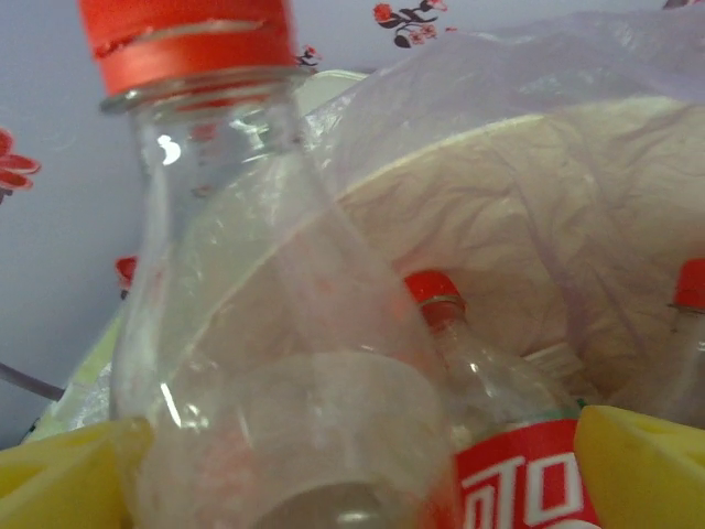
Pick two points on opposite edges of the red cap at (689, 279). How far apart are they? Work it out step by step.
Physical size ≈ 1.6 cm
Opposite edges: (689, 260), (689, 306)
Size in the image = 306 − 260 = 46 px
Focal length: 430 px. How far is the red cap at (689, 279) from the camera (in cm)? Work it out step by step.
Depth = focal length × physical size ÷ size in the image = 430 × 1.6 ÷ 46 = 15.0 cm
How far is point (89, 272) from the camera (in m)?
0.626
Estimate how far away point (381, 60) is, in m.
0.597
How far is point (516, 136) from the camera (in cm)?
13.7
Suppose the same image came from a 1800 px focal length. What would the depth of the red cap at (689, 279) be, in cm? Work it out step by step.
Depth = focal length × physical size ÷ size in the image = 1800 × 1.6 ÷ 46 = 62.6 cm
